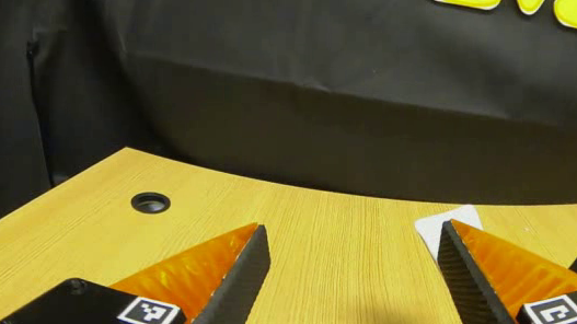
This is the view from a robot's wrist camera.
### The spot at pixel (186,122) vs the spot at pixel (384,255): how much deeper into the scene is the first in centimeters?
14.6 cm

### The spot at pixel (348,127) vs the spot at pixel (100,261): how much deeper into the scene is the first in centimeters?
15.7 cm

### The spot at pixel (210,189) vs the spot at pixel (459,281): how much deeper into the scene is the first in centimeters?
37.7 cm

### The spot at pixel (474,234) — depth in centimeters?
12.7 cm

